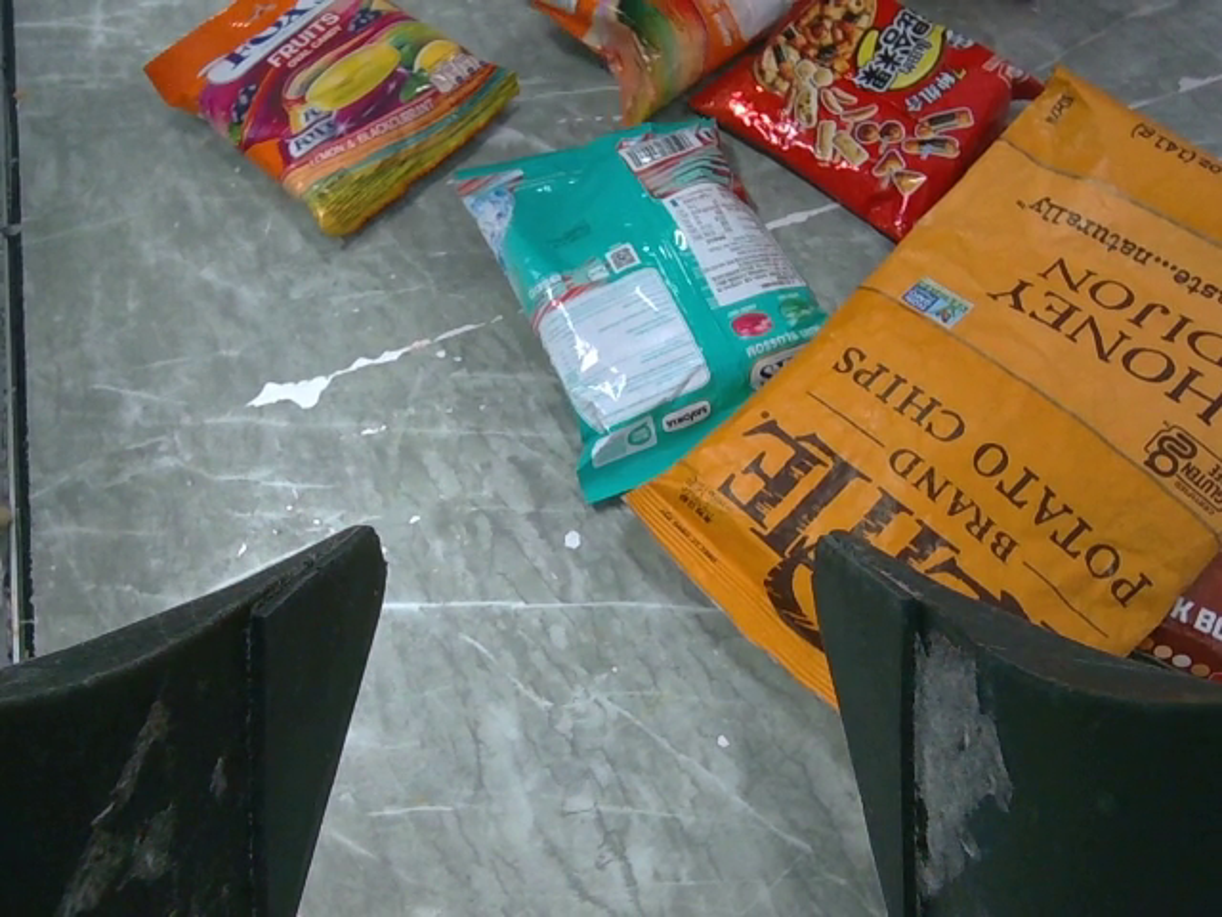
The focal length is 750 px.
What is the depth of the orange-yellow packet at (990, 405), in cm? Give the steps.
True span ≈ 16.2 cm
Edges: (867, 281), (1176, 592)
Apparent span = √((1176 - 867)² + (592 - 281)²) = 438 px
Depth = focal length × true span / apparent span = 750 × 16.2 / 438 = 27.7 cm
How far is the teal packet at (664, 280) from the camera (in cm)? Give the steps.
True span ≈ 11.6 cm
Edges: (537, 333), (770, 236)
Apparent span = √((770 - 537)² + (333 - 236)²) = 252 px
Depth = focal length × true span / apparent span = 750 × 11.6 / 252 = 34.5 cm
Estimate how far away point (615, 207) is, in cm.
33.9
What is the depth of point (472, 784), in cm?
27.7
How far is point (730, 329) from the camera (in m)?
0.319
